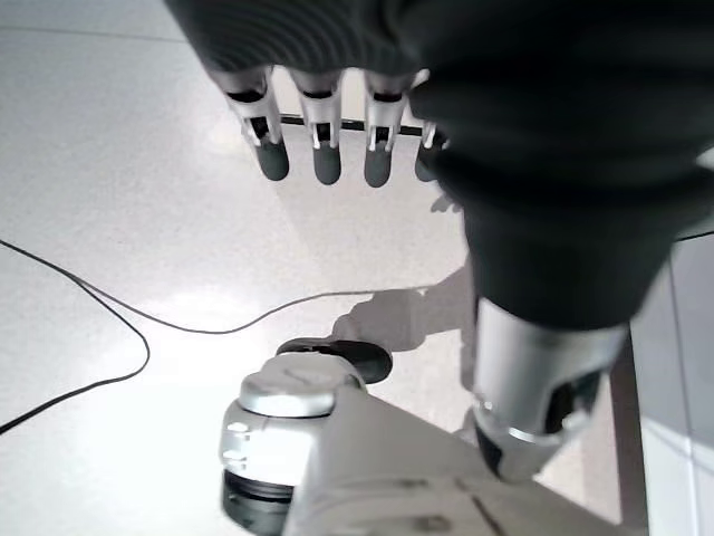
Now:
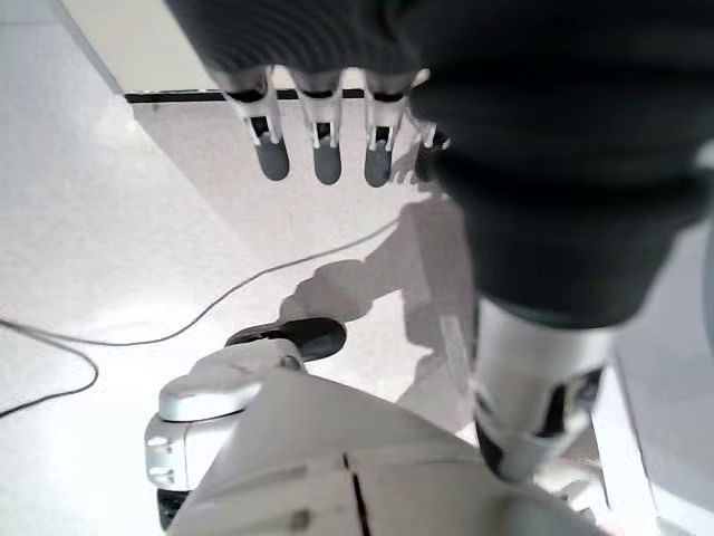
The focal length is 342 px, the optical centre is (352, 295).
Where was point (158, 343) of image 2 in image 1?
[220, 335]
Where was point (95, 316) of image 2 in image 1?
[173, 299]
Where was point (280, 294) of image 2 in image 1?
[336, 311]
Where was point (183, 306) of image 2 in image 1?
[248, 305]
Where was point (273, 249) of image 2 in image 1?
[339, 268]
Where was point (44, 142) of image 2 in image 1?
[164, 141]
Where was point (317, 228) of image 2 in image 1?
[383, 255]
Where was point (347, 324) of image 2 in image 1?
[394, 354]
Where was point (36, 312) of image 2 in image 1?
[127, 286]
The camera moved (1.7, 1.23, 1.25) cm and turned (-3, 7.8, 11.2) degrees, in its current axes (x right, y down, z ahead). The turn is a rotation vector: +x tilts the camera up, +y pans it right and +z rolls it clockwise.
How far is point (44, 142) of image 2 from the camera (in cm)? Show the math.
Same point in image 1: (164, 141)
Lens distortion: small
Corrected for the turn = (164, 141) rotated by (3, -7.8, -11.2) degrees = (60, 152)
Parallax in x = 60 - 44 = 16 px
Pixels from centre = 60 - 352 = -292 px
Depth = (focal length * move right - pixels from centre * move ahead) / parallax = (342 * 1.7 - (-292) * 1.25) / 16 = (581.4 - (-365)) / 16 = 946.4 / 16 = 59.1 cm
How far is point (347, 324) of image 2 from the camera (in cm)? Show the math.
Same point in image 1: (394, 354)
Lens distortion: small
Corrected for the turn = (394, 354) rotated by (3, -7.8, -11.2) degrees = (356, 331)
Parallax in x = 356 - 347 = 9 px, too small to triangulate
Estimated depth ≈ 63.0 cm
